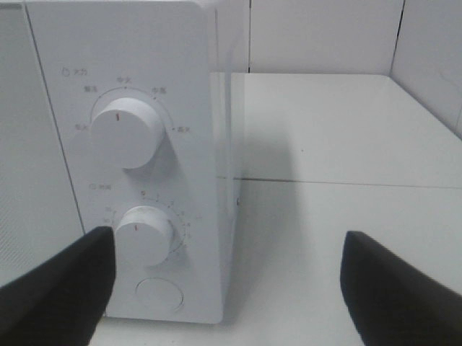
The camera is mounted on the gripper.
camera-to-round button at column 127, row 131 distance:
19.1cm
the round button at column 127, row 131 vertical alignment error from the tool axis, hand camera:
up: 1.8cm
